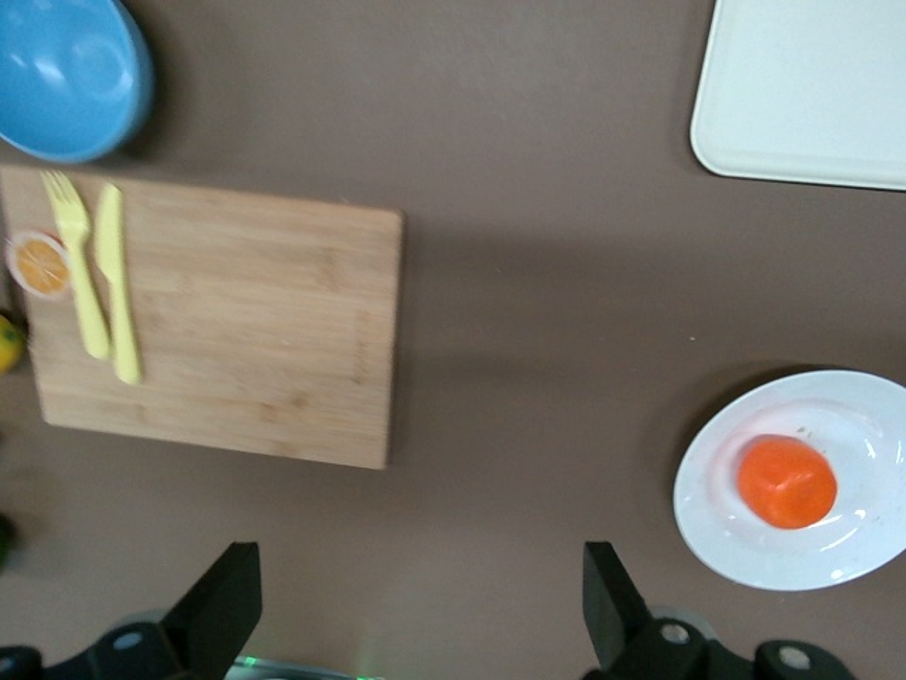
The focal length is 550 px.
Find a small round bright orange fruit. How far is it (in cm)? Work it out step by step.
Location: (784, 480)
Endpoints: (760, 517), (811, 449)
Size in pixels = √((811 - 760)² + (517 - 449)²) = 85 px
True size ≈ 7.1 cm
Distance = focal length · true size / size in pixels = 550 · 7.1 / 85 = 45.9 cm
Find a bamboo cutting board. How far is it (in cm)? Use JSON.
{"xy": [265, 293], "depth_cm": 46.3}
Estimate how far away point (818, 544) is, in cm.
52.1
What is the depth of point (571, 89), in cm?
40.5
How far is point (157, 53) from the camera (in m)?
0.414
